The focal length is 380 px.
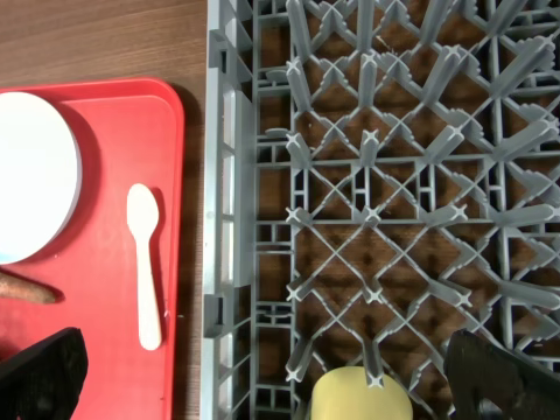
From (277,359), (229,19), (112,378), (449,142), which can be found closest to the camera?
(449,142)

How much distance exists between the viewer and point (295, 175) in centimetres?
33.8

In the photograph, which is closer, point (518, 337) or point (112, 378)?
point (518, 337)

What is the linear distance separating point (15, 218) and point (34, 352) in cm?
40.2

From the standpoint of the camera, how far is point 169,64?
0.384 m

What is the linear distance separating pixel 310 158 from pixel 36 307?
1.062 feet

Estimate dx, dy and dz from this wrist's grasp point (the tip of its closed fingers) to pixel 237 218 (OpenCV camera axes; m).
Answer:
(-0.030, -0.028, 0.205)

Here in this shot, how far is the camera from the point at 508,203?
308 millimetres

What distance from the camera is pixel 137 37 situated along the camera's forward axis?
0.395 metres

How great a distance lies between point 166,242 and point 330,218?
0.519 ft

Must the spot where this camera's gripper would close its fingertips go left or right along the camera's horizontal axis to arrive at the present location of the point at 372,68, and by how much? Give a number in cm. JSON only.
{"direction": "right", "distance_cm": 6.7}

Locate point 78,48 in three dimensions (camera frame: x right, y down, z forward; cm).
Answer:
(-22.4, -17.9, 40.9)

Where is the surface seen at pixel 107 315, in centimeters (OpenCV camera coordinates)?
(-17.2, 10.5, 37.0)

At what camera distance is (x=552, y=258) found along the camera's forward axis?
277 mm

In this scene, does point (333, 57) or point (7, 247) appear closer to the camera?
point (333, 57)

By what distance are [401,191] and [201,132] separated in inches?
7.70

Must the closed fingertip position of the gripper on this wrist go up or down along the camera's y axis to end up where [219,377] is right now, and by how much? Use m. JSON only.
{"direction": "down", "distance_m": 0.083}

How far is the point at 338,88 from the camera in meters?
0.345

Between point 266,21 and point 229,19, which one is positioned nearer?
point 229,19

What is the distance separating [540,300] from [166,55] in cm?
38.2

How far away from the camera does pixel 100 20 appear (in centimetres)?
40.6

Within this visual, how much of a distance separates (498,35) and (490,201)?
0.447 feet

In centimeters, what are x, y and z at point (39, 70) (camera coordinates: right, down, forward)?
(-27.4, -15.9, 41.6)

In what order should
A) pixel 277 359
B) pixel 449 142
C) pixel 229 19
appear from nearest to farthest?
pixel 449 142 → pixel 229 19 → pixel 277 359

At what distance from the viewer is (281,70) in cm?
33.6

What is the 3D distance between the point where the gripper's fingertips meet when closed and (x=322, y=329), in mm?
237

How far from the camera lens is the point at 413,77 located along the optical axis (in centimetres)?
33.4
